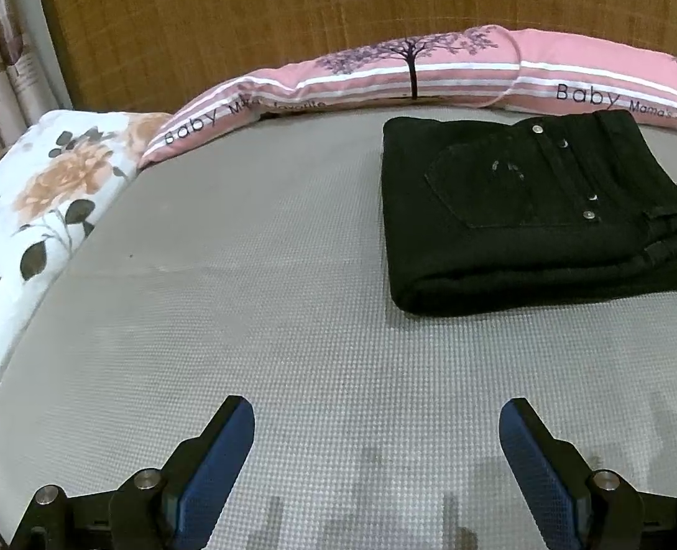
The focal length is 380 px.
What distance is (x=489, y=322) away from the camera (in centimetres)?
23.4

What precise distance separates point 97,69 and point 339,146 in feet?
2.403

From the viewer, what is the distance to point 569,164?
0.276 meters

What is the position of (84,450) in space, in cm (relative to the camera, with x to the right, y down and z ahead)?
(-19.5, 12.7, 21.9)

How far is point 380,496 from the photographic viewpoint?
0.174 metres

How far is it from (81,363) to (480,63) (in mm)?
553

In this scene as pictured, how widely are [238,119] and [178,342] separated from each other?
1.248 feet

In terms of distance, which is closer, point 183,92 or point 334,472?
point 334,472

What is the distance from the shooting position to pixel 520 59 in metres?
0.395

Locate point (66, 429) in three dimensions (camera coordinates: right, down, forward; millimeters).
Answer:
(-226, 119, 234)

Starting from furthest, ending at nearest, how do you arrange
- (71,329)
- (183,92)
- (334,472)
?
(183,92) > (71,329) > (334,472)

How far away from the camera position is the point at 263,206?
14.84 inches

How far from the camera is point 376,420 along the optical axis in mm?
205

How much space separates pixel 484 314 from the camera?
23.9 cm

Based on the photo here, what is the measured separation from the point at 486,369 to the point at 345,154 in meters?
0.296

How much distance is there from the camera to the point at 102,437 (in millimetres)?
225

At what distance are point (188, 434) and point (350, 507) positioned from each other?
0.375ft

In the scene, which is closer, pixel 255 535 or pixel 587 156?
pixel 255 535

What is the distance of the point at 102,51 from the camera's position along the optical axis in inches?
25.86

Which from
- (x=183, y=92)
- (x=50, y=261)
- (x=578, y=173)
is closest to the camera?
(x=578, y=173)

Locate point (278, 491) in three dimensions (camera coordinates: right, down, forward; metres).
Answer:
(-0.035, 0.118, 0.185)

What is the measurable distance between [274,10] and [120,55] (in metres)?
0.390

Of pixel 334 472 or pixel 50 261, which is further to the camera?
pixel 50 261
